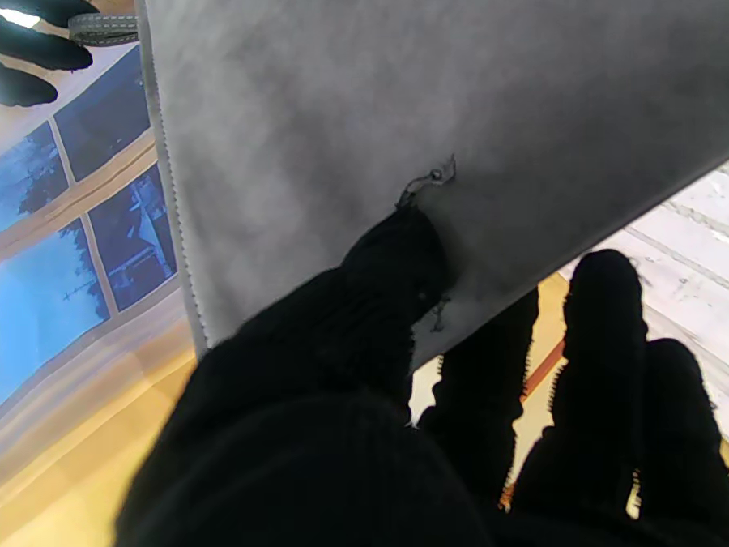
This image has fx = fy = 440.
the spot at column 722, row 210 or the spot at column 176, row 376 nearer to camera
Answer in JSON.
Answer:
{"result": "spot at column 722, row 210"}
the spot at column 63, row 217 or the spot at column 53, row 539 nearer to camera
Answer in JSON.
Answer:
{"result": "spot at column 53, row 539"}
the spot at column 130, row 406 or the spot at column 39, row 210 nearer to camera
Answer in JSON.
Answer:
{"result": "spot at column 130, row 406"}
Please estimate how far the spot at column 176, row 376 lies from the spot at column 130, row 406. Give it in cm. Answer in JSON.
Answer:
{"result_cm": 6.7}
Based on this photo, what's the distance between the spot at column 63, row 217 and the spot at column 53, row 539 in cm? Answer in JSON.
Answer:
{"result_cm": 45.7}
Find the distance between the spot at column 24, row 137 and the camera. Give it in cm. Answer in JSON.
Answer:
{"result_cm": 87.2}
